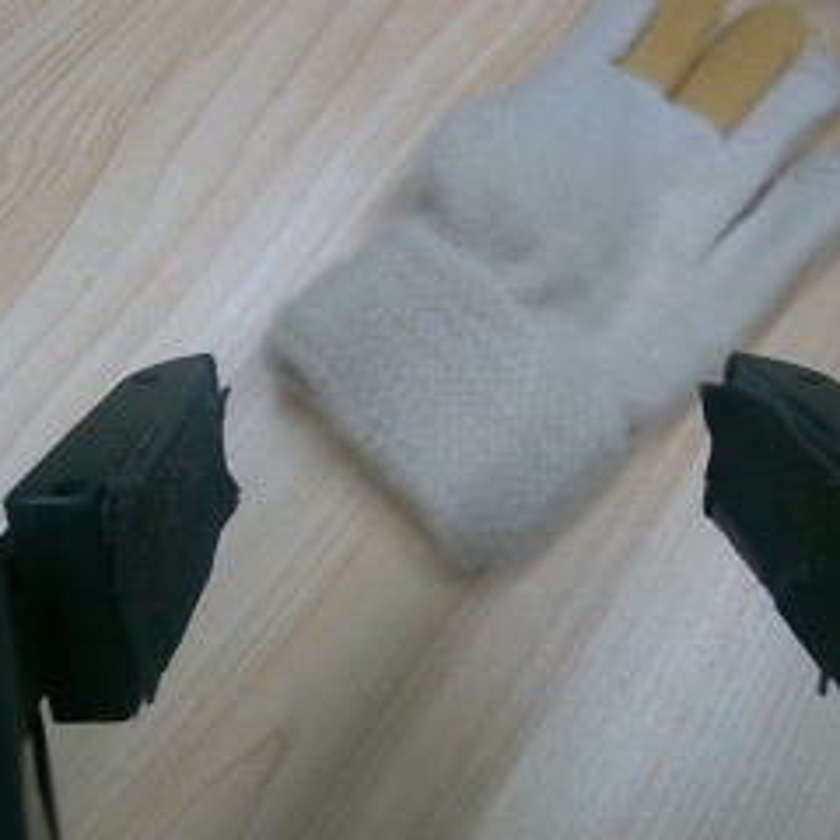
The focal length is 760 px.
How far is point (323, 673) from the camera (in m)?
0.161
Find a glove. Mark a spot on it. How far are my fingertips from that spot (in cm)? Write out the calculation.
Where the fingertips would meet: at (453, 387), depth ≈ 10.8 cm
Glove: at (593, 246), depth ≈ 18.1 cm
Ahead = object depth - fingertip depth = 18.1 - 10.8 = 7.3 cm
Right of the fingertips ≈ 3.7 cm
Down from the fingertips ≈ -3.7 cm
Straight-line distance = sqrt(ahead^2 + right^2 + down^2) = sqrt(7.3^2 + 3.7^2 + (-3.7)^2) = 9.0 cm
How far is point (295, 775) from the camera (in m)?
0.153
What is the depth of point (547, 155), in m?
0.179
